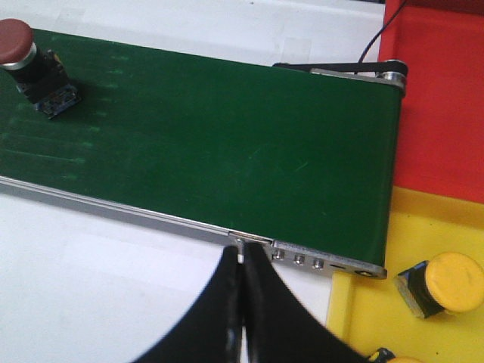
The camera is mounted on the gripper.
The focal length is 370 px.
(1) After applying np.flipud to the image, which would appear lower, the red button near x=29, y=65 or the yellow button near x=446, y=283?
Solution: the red button
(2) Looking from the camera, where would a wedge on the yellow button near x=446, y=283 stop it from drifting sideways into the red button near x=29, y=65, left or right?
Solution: left
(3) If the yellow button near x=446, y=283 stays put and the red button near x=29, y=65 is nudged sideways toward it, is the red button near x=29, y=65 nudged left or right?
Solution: right
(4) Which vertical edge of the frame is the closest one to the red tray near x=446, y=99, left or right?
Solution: right
